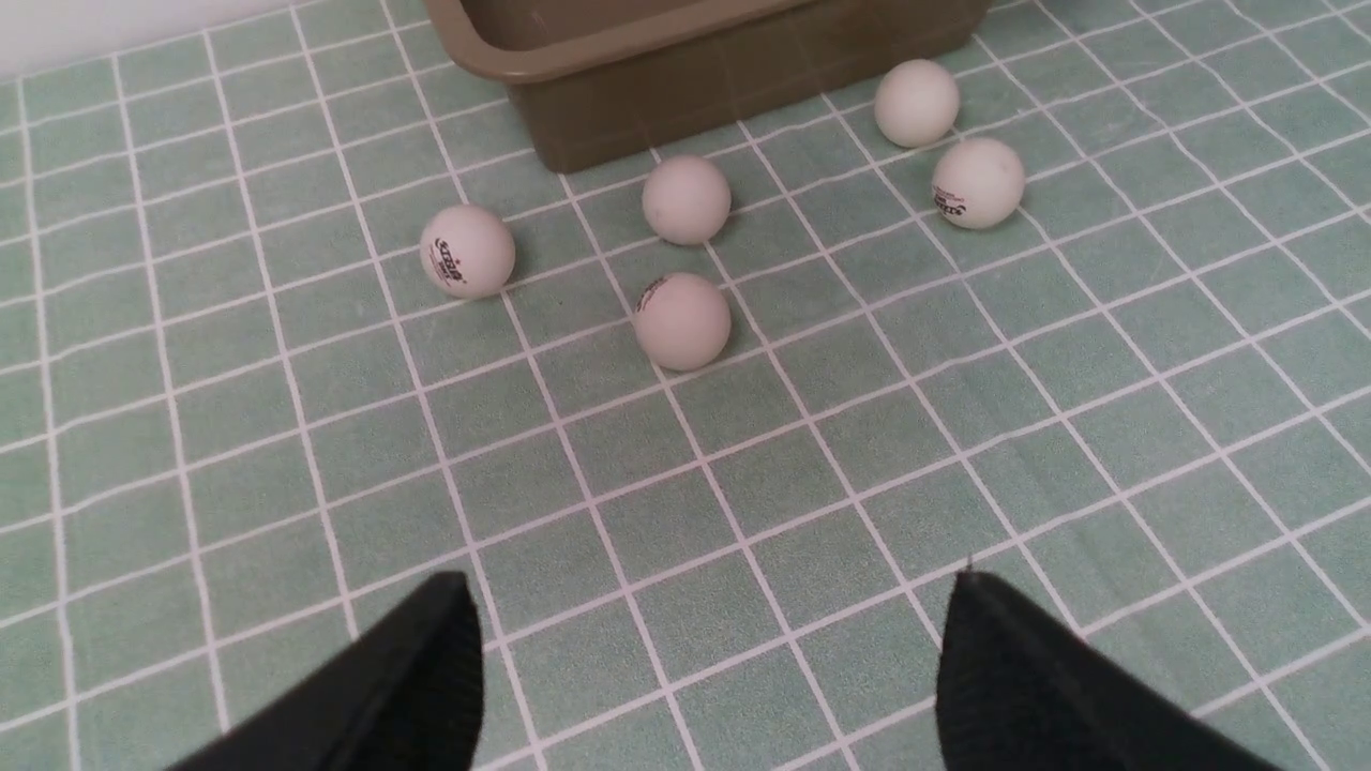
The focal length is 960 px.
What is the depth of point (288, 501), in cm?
37.8
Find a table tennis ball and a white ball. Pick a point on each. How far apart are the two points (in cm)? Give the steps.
Table tennis ball: at (468, 242), depth ≈ 40.4 cm
White ball: at (688, 199), depth ≈ 42.2 cm
Gap in the image plane ≈ 9.4 cm
Depth gap = 42.2 − 40.4 = 1.8 cm
Total distance = √(gap in the image plane² + depth gap²) = √(9.4² + 1.8²) = 9.6 cm
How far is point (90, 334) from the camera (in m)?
0.423
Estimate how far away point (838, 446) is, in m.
0.390
